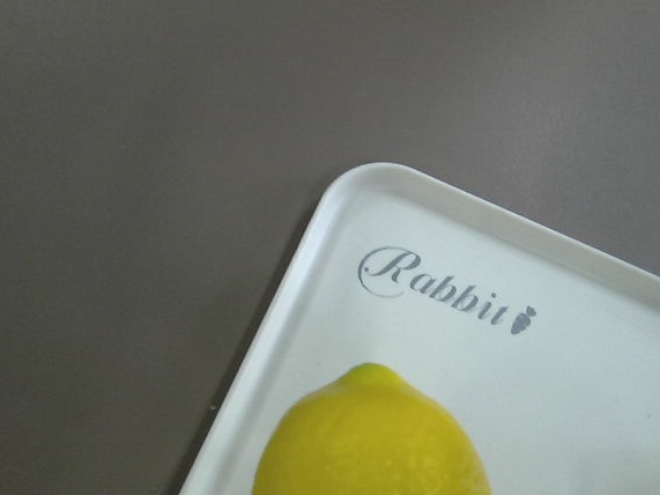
Tell which is farther away: the point at column 52, row 346 or the point at column 440, row 211. Use a full sentence.
Answer: Between the point at column 52, row 346 and the point at column 440, row 211, the one lying at greater depth is the point at column 440, row 211.
Which is the more distant of the point at column 165, row 110 and the point at column 20, row 285? Use a full sentence.
Answer: Between the point at column 20, row 285 and the point at column 165, row 110, the one that lies farther from the camera is the point at column 165, row 110.
how far away is the point at column 341, row 279 from the camera in this shot
Report lengths in m. Use a full sentence.
Answer: The distance from the camera to the point at column 341, row 279 is 0.25 m.
